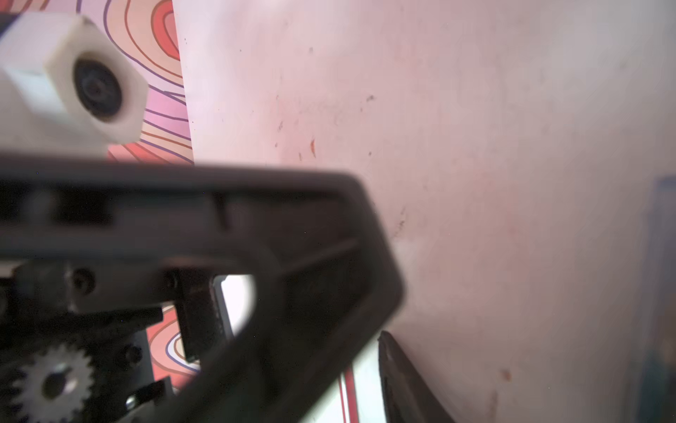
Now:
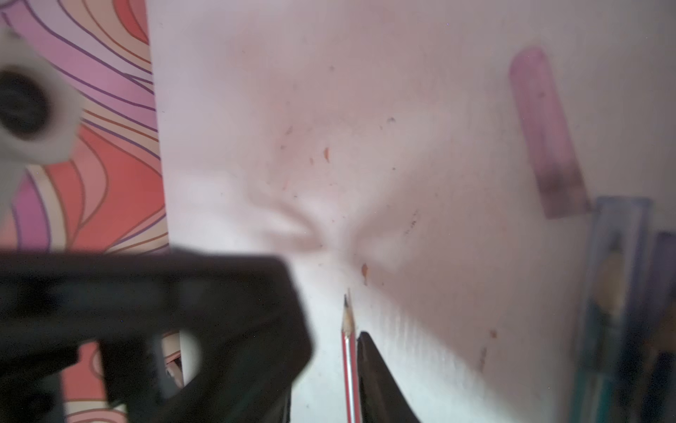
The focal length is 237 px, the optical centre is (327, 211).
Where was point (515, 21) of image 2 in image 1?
out of view
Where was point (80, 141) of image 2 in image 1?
[129, 155]
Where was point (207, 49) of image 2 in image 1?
[215, 54]
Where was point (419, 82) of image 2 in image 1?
[398, 45]
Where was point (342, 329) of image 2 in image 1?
hidden
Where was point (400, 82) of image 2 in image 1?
[379, 50]
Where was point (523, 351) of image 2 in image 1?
[548, 406]
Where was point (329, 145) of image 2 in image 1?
[314, 136]
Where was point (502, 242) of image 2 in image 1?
[512, 249]
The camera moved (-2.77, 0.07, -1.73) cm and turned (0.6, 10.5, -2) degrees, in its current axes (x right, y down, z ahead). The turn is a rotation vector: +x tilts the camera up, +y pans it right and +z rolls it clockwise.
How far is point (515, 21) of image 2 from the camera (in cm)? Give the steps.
Same point in image 1: out of view, so can't triangulate
Estimated depth ≈ 7.8 cm
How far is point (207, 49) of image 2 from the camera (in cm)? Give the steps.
Same point in image 1: (215, 54)
Lens distortion: small, but non-square pixels can throw off triangulation
Estimated depth ≈ 21.8 cm
